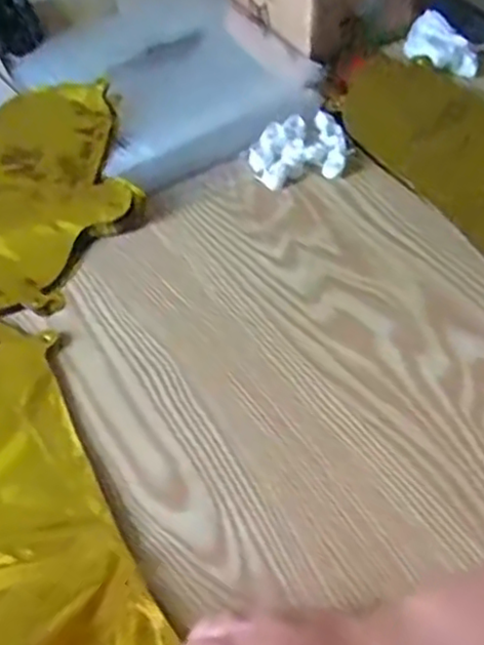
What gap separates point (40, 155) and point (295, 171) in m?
0.222

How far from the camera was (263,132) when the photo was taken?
0.618m

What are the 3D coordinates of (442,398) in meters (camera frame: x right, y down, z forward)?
(0.131, 0.050, 0.440)

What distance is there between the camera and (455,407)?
43.6cm

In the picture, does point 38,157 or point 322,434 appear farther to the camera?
point 38,157

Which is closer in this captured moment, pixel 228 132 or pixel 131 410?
pixel 131 410

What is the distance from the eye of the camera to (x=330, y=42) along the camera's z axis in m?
0.661

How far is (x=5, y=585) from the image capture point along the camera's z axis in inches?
14.05

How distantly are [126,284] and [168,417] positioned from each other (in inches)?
4.97

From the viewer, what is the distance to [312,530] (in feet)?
1.261

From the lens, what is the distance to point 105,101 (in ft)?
2.058

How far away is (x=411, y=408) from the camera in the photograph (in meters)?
0.436

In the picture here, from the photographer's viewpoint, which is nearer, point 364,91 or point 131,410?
point 131,410

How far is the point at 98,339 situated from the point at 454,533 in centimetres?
27.0

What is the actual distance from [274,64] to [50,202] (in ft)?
0.944

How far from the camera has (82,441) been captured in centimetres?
42.7

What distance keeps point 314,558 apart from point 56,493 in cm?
15.6

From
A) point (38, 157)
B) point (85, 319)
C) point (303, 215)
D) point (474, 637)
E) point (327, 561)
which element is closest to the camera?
point (474, 637)

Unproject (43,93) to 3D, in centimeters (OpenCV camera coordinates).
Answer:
(-18.1, -20.6, 65.5)

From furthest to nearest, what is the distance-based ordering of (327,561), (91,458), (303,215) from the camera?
(303,215), (91,458), (327,561)

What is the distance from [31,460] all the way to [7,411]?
0.042 meters

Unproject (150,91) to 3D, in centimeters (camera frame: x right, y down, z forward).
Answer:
(-8.5, -21.4, 67.2)

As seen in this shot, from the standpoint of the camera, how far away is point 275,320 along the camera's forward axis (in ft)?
1.596
